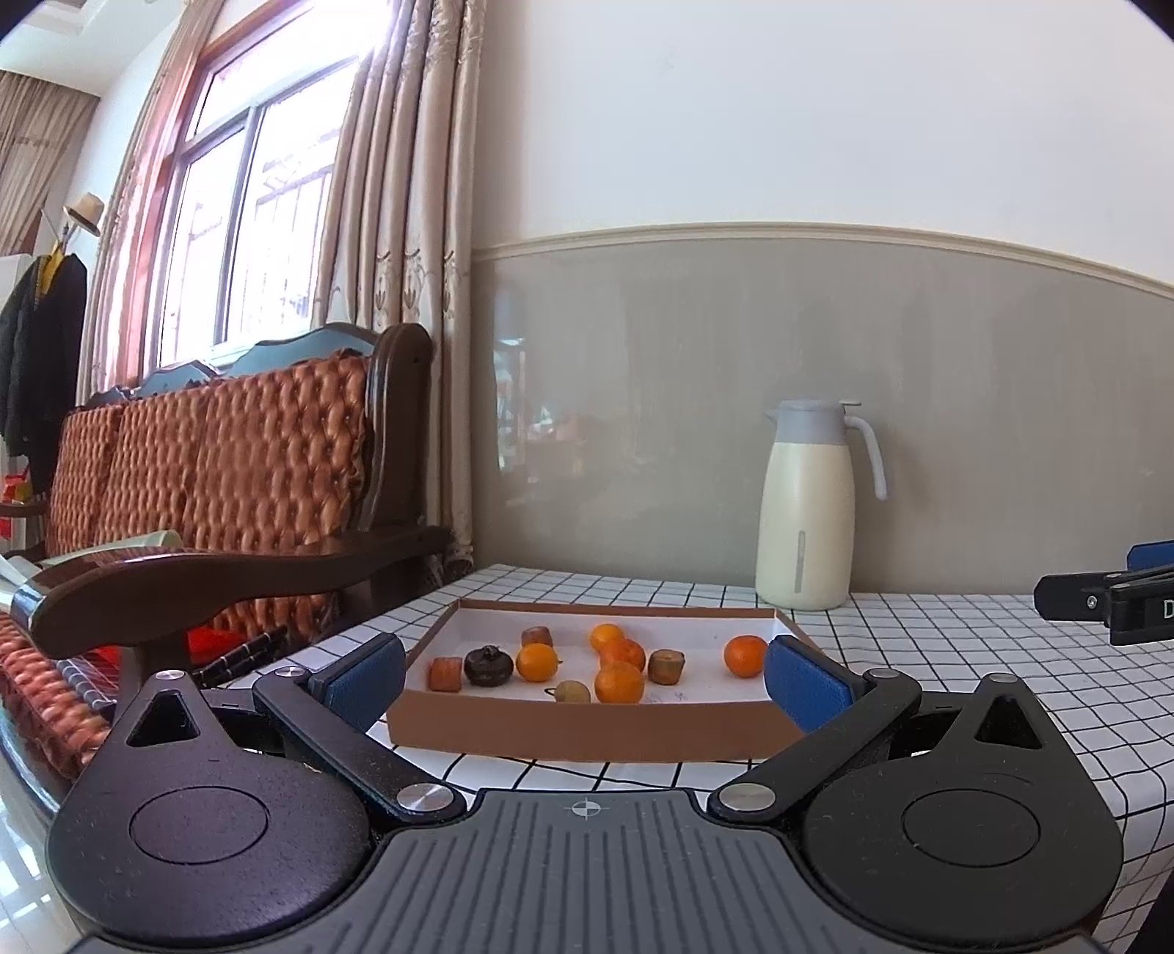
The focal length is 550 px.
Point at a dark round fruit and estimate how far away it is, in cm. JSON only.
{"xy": [486, 667], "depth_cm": 44.2}
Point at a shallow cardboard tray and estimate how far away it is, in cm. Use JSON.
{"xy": [715, 717], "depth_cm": 33.2}
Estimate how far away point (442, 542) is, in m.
0.87
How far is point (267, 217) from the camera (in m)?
1.24
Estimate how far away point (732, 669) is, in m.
0.47
